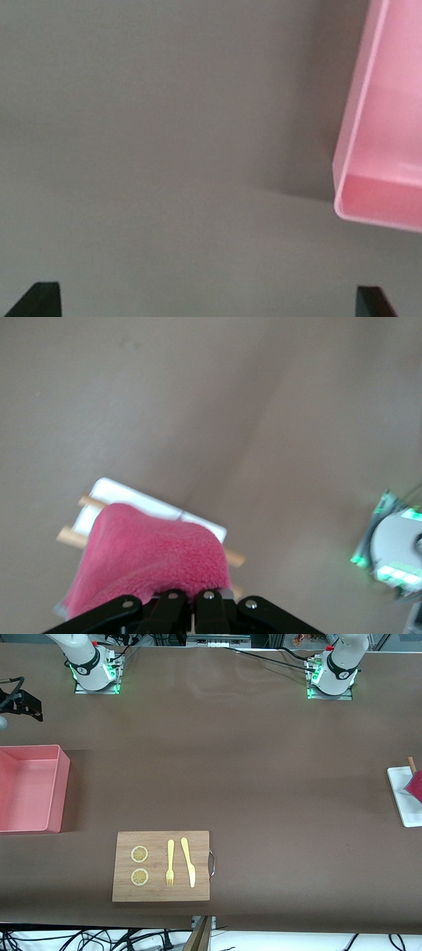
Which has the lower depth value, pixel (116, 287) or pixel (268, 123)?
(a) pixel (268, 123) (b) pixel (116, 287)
a
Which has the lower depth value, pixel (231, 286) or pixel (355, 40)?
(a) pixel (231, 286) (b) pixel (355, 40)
b
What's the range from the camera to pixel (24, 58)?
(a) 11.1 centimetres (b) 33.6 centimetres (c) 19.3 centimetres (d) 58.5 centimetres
d
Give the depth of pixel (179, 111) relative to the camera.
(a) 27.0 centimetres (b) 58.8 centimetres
b
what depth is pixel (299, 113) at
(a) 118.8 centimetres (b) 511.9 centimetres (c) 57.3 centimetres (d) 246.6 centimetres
c
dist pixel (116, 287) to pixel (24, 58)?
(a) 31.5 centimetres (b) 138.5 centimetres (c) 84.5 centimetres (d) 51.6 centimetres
a
